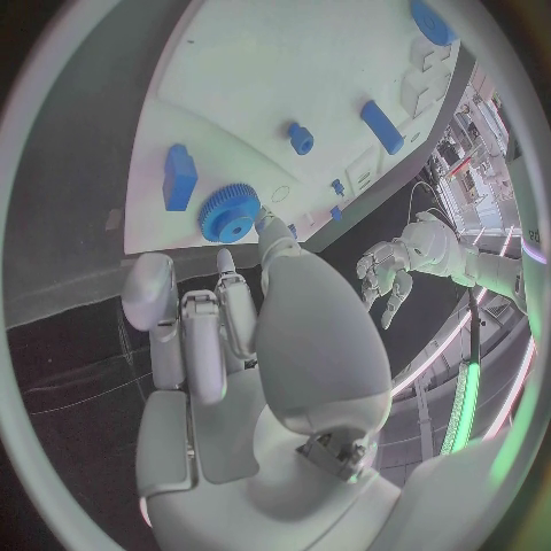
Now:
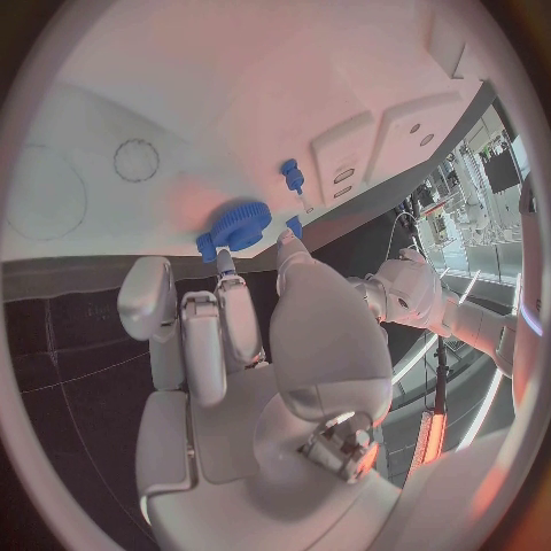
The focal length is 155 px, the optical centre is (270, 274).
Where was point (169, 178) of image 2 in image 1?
[286, 199]
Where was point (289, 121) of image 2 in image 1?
[336, 166]
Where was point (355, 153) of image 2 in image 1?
[368, 165]
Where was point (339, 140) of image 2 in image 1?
[358, 165]
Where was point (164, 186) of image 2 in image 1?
[283, 203]
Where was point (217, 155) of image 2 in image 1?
[307, 186]
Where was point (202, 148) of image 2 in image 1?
[303, 185]
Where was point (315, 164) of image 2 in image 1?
[347, 177]
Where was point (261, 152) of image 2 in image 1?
[323, 180]
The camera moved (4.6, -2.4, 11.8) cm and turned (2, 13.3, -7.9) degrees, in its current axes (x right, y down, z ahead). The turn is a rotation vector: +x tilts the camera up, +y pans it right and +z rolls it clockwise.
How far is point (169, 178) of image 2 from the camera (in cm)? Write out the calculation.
In image 1: (286, 199)
Lens distortion: too large to triangulate
Depth ≈ 7.3 cm
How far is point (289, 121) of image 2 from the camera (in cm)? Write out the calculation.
In image 1: (336, 166)
Lens distortion: too large to triangulate
Depth ≈ 7.4 cm
